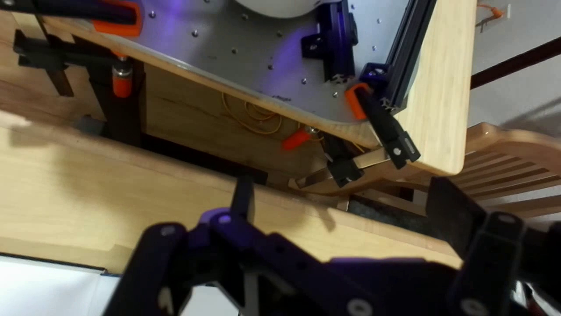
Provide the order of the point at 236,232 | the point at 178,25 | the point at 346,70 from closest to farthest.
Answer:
the point at 236,232, the point at 178,25, the point at 346,70

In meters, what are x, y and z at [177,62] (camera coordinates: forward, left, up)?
(0.299, 0.097, 0.089)

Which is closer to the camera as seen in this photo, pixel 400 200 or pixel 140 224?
pixel 140 224

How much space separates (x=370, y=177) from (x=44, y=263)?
68.7 centimetres

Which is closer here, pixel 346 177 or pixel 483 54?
pixel 346 177

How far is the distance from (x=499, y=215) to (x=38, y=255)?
0.453 meters

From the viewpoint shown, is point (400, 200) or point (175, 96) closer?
point (400, 200)

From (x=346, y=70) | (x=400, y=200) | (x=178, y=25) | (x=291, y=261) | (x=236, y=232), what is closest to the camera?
(x=291, y=261)

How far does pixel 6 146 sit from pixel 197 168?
0.728 ft

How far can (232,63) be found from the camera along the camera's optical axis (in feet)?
1.043

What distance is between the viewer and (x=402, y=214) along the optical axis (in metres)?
0.982

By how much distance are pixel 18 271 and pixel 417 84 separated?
0.519 metres

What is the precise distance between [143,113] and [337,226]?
485 mm

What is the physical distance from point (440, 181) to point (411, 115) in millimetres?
288

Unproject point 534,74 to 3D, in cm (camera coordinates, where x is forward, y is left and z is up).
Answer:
(110.6, -86.7, 29.0)

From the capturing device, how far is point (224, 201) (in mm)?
469

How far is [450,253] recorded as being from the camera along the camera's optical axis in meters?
0.622

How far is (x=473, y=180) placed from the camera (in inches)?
33.31

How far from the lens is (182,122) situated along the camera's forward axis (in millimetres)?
1211

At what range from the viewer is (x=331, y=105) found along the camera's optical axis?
1.172 ft

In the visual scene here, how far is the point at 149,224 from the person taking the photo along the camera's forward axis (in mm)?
425

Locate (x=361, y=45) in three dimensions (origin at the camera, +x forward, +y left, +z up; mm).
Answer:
(388, -95, 136)

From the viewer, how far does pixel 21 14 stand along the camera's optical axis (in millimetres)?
256
